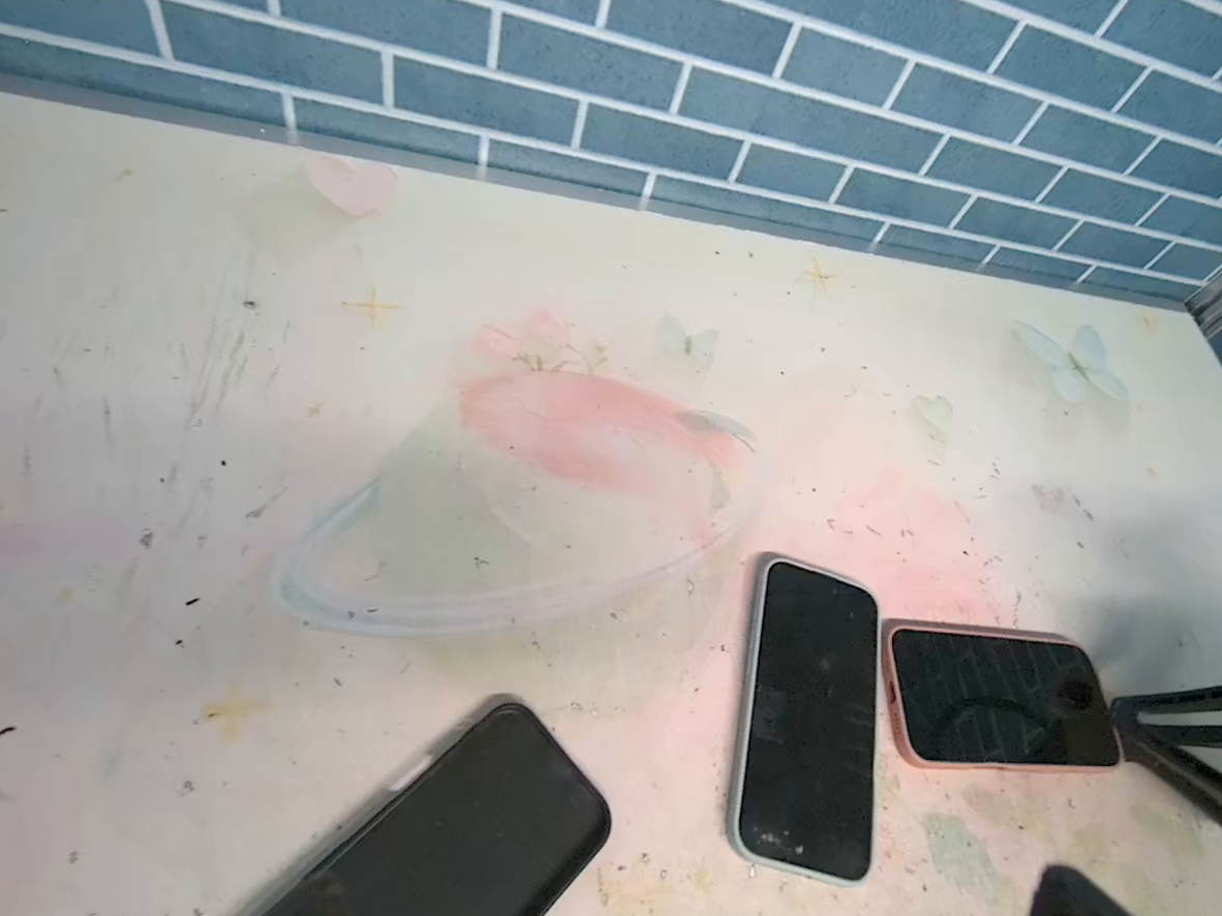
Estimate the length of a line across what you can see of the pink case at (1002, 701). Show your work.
Actual size: about 7.7 cm
Endpoints: (1001, 767), (1004, 631)
Size in pixels = sqrt((1004 - 1001)^2 + (767 - 631)^2) = 136 px
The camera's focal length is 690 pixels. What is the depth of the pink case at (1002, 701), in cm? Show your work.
Distance = focal length * actual size / size in pixels = 690 * 7.7 / 136 = 39.1 cm
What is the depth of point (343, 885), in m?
0.268
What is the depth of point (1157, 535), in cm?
53.8
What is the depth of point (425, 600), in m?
0.333
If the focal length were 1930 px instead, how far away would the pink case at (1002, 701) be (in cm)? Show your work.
Distance = focal length * actual size / size in pixels = 1930 * 7.7 / 136 = 109.3 cm
